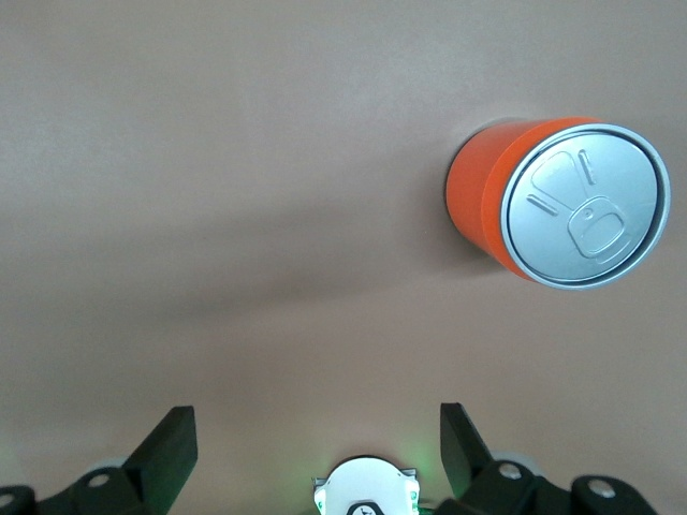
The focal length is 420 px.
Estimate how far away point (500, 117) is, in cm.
57.5
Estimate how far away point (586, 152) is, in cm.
38.9
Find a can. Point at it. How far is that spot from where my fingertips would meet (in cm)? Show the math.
Where the fingertips would meet: at (318, 410), depth ≈ 16.4 cm
Can: at (564, 197), depth ≈ 40.1 cm
Ahead = object depth - fingertip depth = 40.1 - 16.4 = 23.7 cm
Right of the fingertips ≈ 22.2 cm
Down from the fingertips ≈ -11.9 cm
Distance = sqrt(ahead^2 + right^2 + down^2) = sqrt(23.7^2 + 22.2^2 + (-11.9)^2) = 34.6 cm
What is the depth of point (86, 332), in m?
0.67
